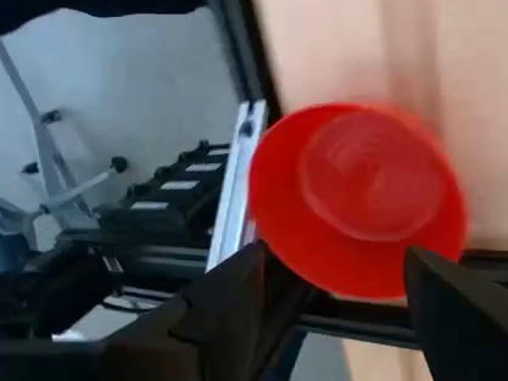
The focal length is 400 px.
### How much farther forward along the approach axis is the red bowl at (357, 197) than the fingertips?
0.139 meters.

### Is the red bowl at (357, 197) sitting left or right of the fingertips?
Right!

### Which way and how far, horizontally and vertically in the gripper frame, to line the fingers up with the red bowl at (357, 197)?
Right: 0.025 meters and down: 0.032 meters.

